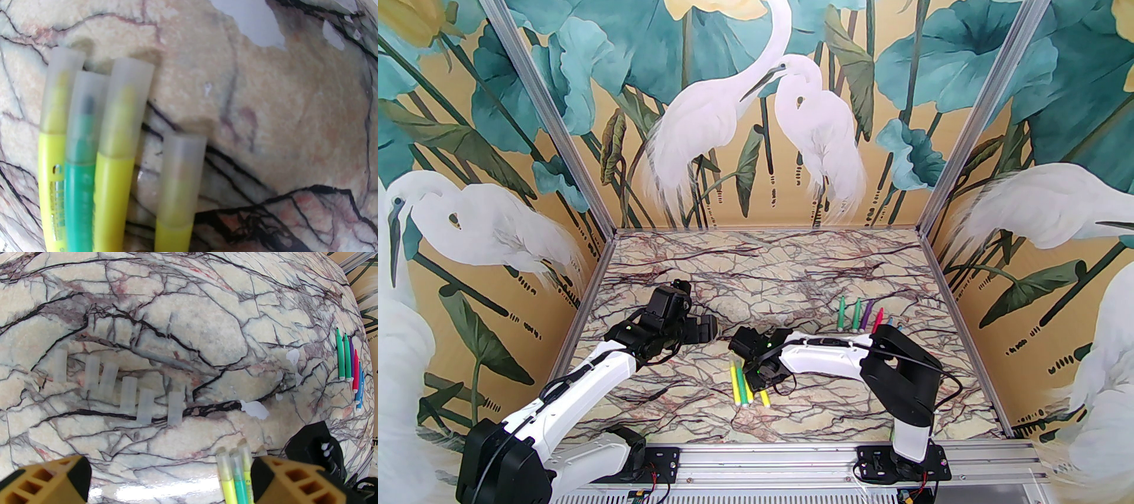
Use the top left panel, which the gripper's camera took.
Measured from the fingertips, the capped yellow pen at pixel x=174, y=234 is 2.2 cm away.
